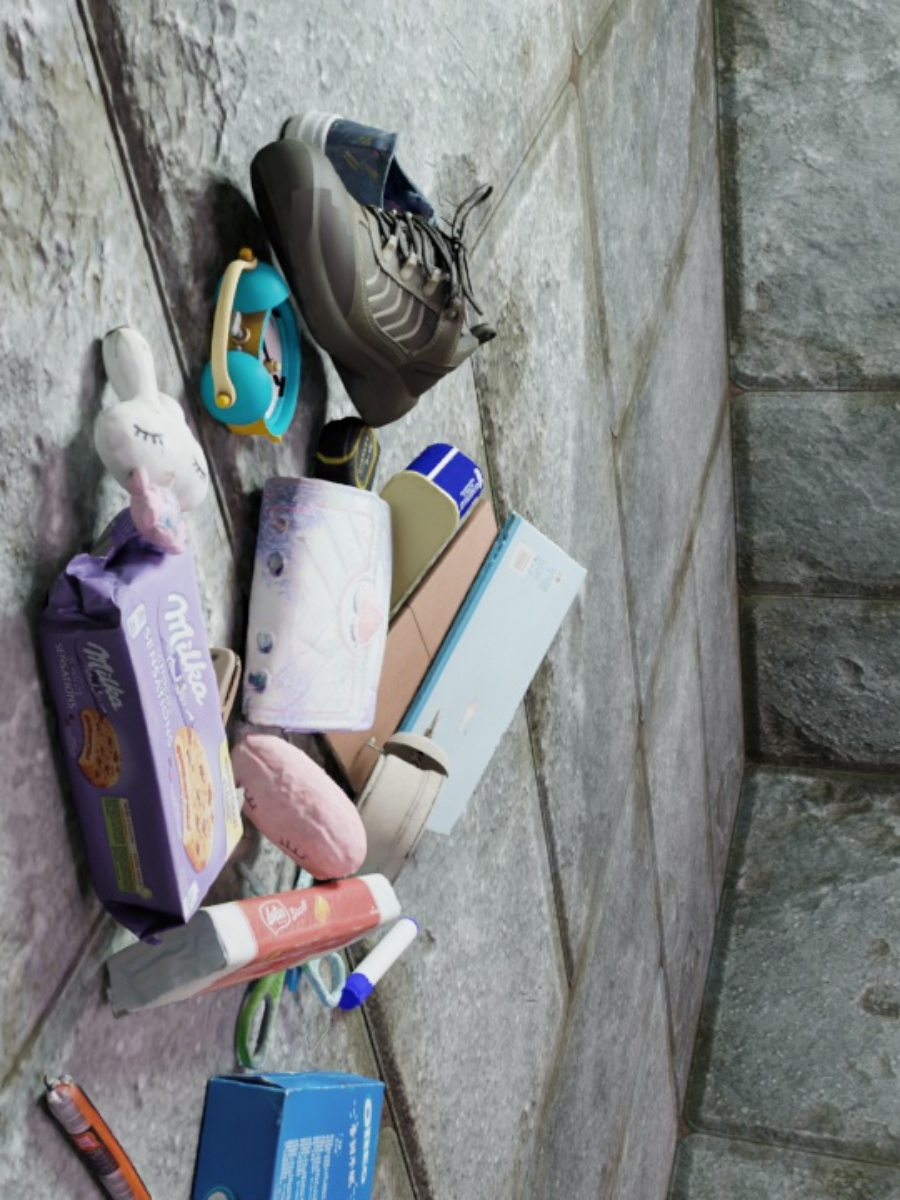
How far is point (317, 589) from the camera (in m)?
0.952
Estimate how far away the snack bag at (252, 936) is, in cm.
89.6
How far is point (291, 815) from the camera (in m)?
0.921
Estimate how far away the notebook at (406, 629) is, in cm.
113.7
